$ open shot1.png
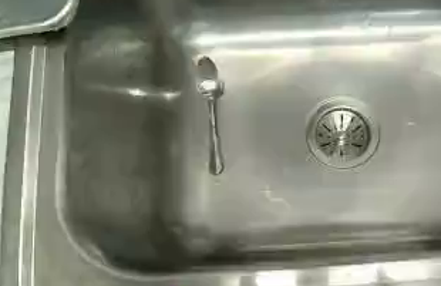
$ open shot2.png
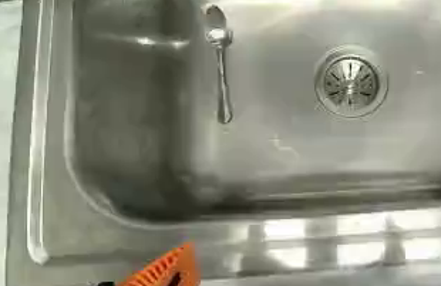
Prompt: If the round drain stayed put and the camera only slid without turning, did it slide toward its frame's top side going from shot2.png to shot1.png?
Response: Yes

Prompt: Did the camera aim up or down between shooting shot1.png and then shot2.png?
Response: Down

